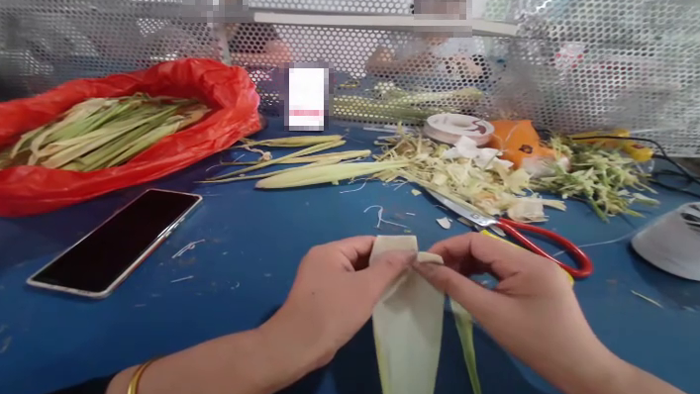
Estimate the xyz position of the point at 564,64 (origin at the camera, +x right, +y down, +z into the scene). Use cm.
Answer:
(34.8, -28.8, 48.6)

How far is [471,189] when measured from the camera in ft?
1.405

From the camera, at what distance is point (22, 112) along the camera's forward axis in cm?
35.2

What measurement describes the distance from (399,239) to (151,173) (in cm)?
28.1

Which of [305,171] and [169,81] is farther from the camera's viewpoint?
[169,81]

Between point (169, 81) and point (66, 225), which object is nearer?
point (66, 225)

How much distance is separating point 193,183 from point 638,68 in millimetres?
727

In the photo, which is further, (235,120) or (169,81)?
(169,81)

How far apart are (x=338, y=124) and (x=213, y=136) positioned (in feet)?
1.019

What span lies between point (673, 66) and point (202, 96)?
0.752 m

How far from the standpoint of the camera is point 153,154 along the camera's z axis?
14.25 inches

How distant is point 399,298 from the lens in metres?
0.243

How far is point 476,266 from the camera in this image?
0.837ft

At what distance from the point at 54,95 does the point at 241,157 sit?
0.271 meters

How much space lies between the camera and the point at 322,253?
232 mm

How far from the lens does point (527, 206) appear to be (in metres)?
0.409

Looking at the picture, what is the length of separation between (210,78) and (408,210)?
0.389 m

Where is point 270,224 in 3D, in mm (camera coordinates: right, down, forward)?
(-95, 42, 367)

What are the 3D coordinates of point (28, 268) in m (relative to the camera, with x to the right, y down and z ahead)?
(-0.308, 0.089, 0.289)

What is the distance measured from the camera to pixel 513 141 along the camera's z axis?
48.0 centimetres

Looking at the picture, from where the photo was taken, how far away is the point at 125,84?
1.503ft
